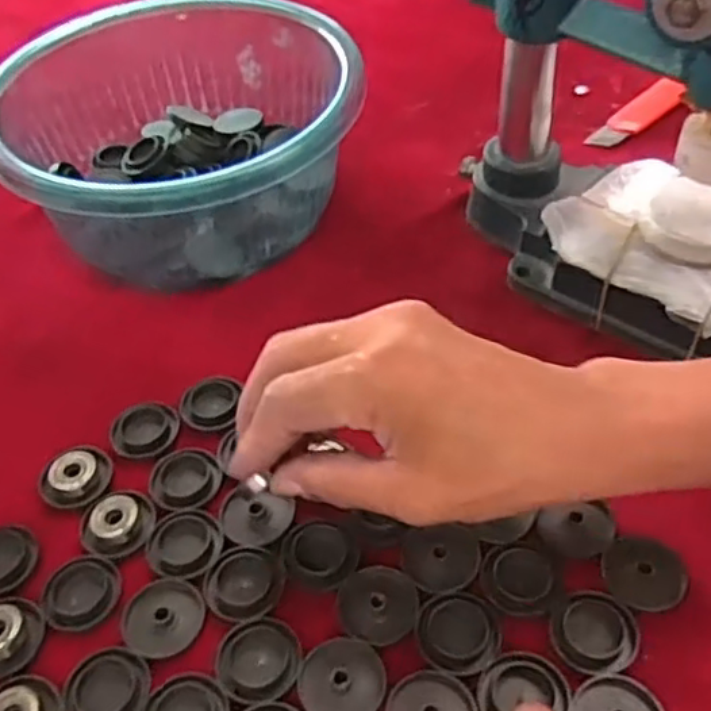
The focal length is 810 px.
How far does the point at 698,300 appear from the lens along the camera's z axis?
391mm

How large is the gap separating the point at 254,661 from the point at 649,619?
156mm

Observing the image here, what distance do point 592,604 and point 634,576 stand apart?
23 millimetres

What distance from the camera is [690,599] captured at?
0.32 meters

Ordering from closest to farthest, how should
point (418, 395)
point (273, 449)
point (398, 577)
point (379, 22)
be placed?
point (418, 395)
point (273, 449)
point (398, 577)
point (379, 22)

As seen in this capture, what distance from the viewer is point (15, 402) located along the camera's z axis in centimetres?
41.1

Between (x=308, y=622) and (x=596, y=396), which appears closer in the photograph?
(x=596, y=396)

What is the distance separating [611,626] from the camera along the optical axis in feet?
1.02

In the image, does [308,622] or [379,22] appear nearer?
[308,622]

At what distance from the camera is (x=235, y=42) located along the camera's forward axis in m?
0.53

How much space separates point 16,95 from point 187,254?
0.489ft

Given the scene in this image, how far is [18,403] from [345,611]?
8.06 inches

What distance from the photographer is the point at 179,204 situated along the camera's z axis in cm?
39.0

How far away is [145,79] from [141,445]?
28.0 centimetres

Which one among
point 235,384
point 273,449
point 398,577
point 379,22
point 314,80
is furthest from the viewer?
point 379,22

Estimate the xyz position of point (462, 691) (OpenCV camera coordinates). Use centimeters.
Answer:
(4.0, 12.6, 30.1)

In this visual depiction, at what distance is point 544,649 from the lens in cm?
31.0

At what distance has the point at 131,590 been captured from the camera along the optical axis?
1.100ft

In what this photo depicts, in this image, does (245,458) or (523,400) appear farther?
(245,458)

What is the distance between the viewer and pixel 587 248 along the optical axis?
1.359 feet

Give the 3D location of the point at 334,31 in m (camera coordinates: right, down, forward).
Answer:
(-0.012, -0.191, 0.478)

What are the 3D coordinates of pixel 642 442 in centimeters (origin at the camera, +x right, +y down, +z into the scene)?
(9.9, 3.0, 27.7)

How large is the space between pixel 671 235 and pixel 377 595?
0.23 metres
